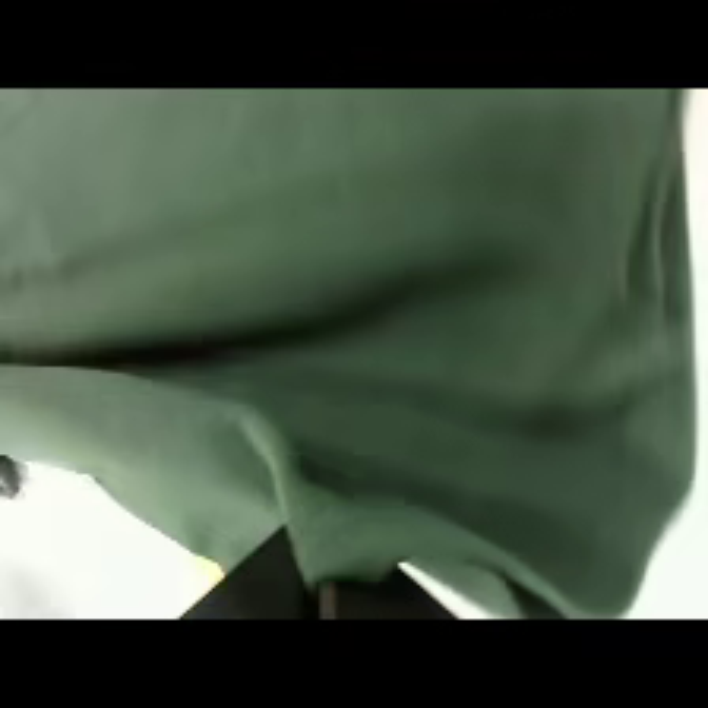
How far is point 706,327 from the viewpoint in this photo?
0.193 meters

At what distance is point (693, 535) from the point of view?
0.696 feet

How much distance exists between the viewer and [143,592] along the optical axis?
0.451 m

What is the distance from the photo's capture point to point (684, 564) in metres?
0.216

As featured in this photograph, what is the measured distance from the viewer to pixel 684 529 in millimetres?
214

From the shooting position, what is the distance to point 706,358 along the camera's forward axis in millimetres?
196

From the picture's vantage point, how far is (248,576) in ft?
0.482
